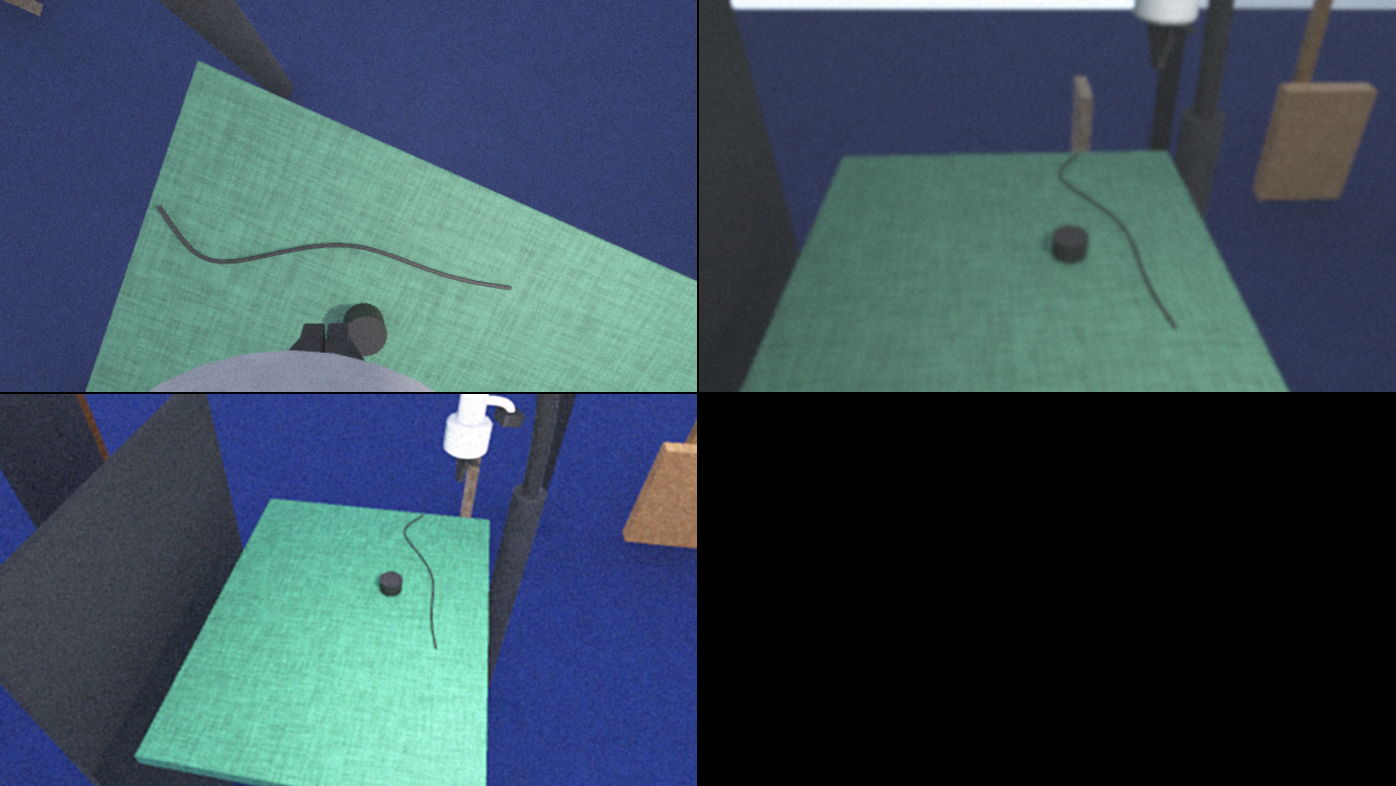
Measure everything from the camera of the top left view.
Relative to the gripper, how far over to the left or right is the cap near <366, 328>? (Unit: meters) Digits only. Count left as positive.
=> -0.030
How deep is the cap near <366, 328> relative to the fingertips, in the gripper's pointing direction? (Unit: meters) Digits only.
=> 0.219
